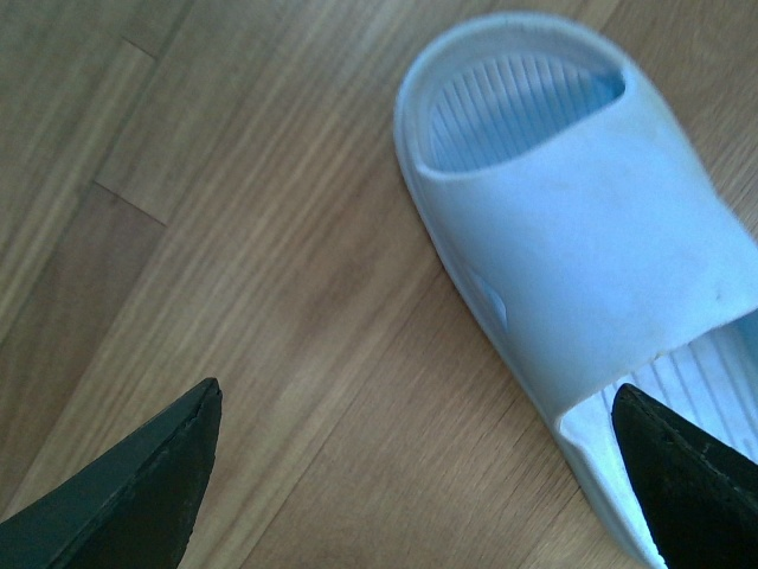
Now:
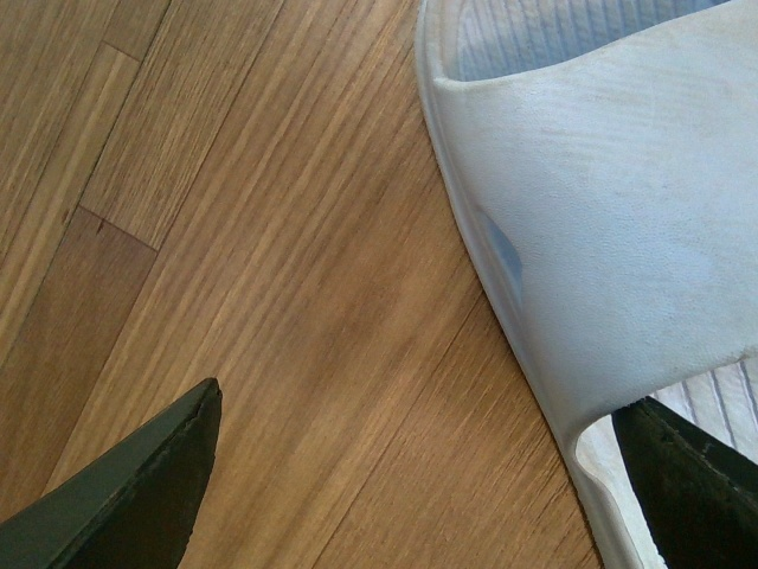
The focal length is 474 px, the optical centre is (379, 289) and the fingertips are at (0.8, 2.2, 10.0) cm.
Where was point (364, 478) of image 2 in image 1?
[337, 419]
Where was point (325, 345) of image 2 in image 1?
[309, 311]
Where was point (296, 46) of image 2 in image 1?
[296, 60]
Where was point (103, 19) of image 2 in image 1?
[122, 17]
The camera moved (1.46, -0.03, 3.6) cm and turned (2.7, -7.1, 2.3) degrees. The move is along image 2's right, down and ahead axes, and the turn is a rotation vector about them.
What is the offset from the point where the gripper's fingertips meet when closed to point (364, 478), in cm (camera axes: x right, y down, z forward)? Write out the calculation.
Match in image 1: (337, 419)
Lens distortion: small
With the camera's turn undone = (337, 419) rotated by (-2.7, 7.1, -2.3) degrees = (401, 443)
Parallax in x = 401 - 364 = 37 px
Pixels from centre = 401 - 379 = 22 px
Depth = (focal length * move right - pixels from centre * move ahead) / parallax = (474 * 1.46 - 22 * 3.6) / 37 = (692.04 - 79.2) / 37 = 612.84 / 37 = 16.6 cm
Right of the camera = (x - centre x) * depth / focal length = (364 - 379) * 16.6 / 474 = -0.5 cm
Down from the camera = (y - centre y) * depth / focal length = (478 - 289) * 16.6 / 474 = 6.6 cm
From the fingertips = (right, down, depth) - fingertips = (-0.5, 6.6, 16.6) - (0.8, 2.2, 10.0) = (-1.3, 4.4, 6.6) cm
Between the fingers? no
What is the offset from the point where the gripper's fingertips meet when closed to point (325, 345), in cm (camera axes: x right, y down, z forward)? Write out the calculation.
Match in image 1: (309, 311)
Lens distortion: small
With the camera's turn undone = (309, 311) rotated by (-2.7, 7.1, -2.3) degrees = (369, 335)
Parallax in x = 369 - 325 = 44 px
Pixels from centre = 369 - 379 = -10 px
Depth = (focal length * move right - pixels from centre * move ahead) / parallax = (474 * 1.46 - (-10) * 3.6) / 44 = (692.04 - (-36)) / 44 = 728.04 / 44 = 16.5 cm
Right of the camera = (x - centre x) * depth / focal length = (325 - 379) * 16.5 / 474 = -1.9 cm
Down from the camera = (y - centre y) * depth / focal length = (345 - 289) * 16.5 / 474 = 1.9 cm
From the fingertips = (right, down, depth) - fingertips = (-1.9, 1.9, 16.5) - (0.8, 2.2, 10.0) = (-2.7, -0.3, 6.5) cm
Between the fingers? no
